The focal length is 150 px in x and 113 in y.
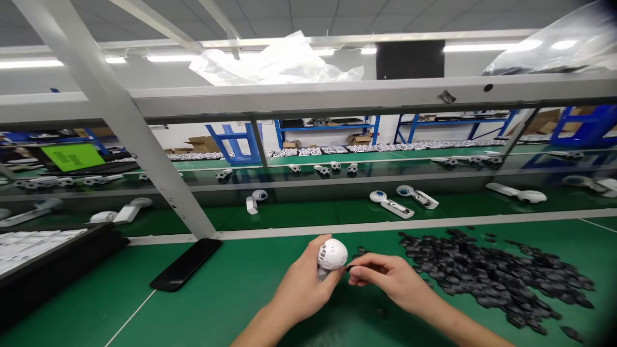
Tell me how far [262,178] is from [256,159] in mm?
238

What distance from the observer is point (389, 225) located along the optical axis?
500 millimetres

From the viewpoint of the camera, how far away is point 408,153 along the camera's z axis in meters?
2.324

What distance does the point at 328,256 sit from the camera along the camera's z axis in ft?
0.863

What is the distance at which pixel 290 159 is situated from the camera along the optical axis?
231.3 cm

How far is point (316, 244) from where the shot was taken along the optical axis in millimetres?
280

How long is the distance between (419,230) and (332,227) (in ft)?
0.887

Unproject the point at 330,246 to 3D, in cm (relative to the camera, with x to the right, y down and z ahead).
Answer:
(3.2, 17.5, 27.5)

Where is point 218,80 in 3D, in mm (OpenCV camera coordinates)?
(-189, -251, 301)

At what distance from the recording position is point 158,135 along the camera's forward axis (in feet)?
10.310

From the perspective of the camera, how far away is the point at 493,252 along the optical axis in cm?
38.4

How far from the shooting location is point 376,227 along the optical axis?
493 millimetres

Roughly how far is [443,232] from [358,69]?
2.177 ft

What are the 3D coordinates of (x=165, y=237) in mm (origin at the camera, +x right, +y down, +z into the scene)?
(-489, 276, 496)

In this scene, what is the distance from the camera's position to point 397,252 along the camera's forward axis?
0.393m

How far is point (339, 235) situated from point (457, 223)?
0.400 meters
